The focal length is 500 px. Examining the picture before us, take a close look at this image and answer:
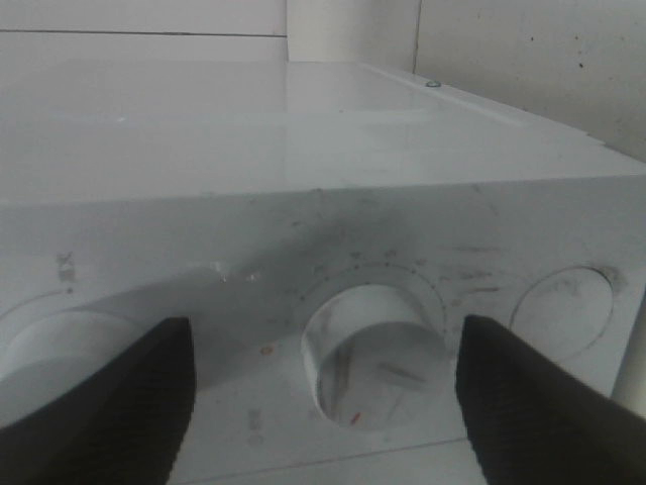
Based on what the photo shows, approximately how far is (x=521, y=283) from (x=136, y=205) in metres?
0.107

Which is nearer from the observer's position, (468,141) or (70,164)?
(70,164)

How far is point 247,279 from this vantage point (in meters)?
0.128

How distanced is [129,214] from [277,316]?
0.150 feet

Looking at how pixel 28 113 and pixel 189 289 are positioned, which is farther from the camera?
pixel 28 113

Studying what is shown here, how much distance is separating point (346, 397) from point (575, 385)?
0.059 meters

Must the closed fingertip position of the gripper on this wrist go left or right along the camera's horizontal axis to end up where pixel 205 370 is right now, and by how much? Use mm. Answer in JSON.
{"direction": "left", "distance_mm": 32}

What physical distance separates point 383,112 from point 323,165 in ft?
0.261

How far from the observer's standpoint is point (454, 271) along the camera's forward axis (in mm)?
141

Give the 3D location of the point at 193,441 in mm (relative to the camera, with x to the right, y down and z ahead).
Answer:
(-37, 62, 145)

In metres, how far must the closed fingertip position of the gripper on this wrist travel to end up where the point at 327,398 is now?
0.016

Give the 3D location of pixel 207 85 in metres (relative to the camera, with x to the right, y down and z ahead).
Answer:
(-0.061, -0.073, 0.268)

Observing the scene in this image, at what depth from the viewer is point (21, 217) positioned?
0.111 meters

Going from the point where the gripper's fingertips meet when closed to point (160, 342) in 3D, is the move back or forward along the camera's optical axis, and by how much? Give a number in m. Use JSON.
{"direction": "back", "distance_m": 0.020}

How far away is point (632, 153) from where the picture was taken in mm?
185

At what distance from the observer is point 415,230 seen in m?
0.133

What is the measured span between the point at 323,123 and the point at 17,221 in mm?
109

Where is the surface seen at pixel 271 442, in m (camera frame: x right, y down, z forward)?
(-0.016, 0.065, 0.152)

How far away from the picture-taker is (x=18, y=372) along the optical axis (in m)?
0.107

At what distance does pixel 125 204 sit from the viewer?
0.376 feet

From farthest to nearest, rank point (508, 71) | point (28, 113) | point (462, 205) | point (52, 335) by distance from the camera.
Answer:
point (508, 71)
point (28, 113)
point (462, 205)
point (52, 335)

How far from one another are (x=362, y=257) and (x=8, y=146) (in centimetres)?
10.8

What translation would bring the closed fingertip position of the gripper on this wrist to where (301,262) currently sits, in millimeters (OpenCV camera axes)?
(-6, -21, 9)

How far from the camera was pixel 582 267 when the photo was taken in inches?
5.93

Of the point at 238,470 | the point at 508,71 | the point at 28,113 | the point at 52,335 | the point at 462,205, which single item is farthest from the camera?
the point at 508,71

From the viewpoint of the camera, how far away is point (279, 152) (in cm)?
15.2

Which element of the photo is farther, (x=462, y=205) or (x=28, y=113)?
(x=28, y=113)
